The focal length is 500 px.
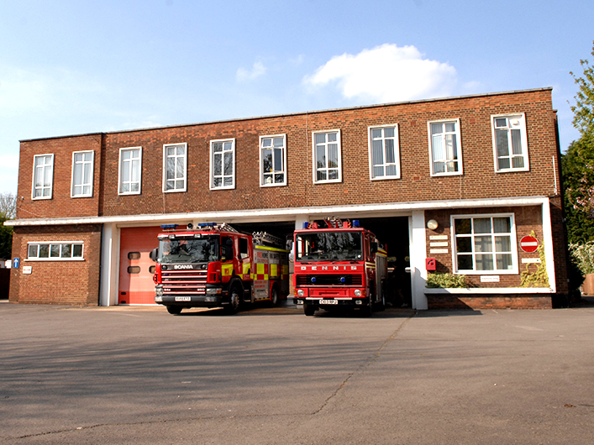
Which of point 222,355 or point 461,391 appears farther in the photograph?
point 222,355

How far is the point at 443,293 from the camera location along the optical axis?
17185 mm

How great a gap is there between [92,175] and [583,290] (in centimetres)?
3378

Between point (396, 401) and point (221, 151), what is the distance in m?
16.6

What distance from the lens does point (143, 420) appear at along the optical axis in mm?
4750

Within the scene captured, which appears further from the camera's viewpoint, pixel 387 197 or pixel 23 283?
pixel 23 283

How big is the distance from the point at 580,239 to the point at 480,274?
27203 millimetres

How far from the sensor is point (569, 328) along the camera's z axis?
1130 centimetres

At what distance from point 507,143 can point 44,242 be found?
19.2m

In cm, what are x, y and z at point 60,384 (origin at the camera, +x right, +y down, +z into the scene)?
(-295, 202, 625)

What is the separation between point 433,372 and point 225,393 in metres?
2.81

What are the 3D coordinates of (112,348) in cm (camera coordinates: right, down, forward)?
(-337, 229, 916)

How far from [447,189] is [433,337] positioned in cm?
908

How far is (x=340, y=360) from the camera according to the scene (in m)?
7.62

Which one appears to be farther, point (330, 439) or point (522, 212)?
point (522, 212)

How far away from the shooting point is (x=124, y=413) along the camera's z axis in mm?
4984

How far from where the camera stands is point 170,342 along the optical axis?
9.81 metres

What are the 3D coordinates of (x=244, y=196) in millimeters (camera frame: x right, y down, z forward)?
(-2074, -1021, 20042)

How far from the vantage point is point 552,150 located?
56.9 feet

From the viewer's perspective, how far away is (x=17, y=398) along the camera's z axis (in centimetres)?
561

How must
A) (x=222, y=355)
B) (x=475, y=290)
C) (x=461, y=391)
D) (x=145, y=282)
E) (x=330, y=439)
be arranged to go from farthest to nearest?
1. (x=145, y=282)
2. (x=475, y=290)
3. (x=222, y=355)
4. (x=461, y=391)
5. (x=330, y=439)

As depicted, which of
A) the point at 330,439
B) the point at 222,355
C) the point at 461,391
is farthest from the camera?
the point at 222,355

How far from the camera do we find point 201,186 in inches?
811
